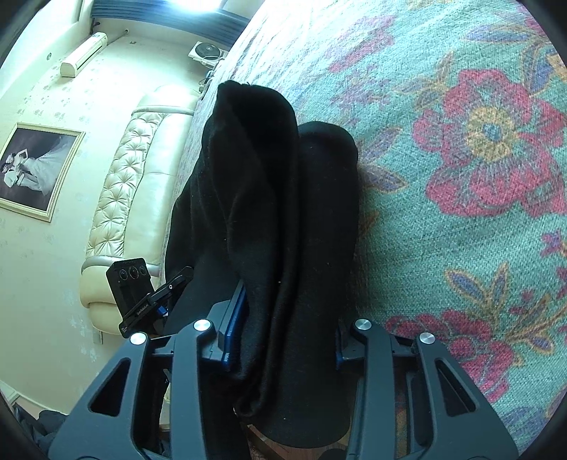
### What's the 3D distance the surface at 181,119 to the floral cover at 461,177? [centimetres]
About 181.9 cm.

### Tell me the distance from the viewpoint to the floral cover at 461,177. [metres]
About 0.062 m.

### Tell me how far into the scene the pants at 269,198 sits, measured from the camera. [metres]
About 0.093 m.

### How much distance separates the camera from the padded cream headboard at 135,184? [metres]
About 1.204 m.

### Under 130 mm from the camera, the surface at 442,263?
Yes.

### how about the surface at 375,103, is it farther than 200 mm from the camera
No.

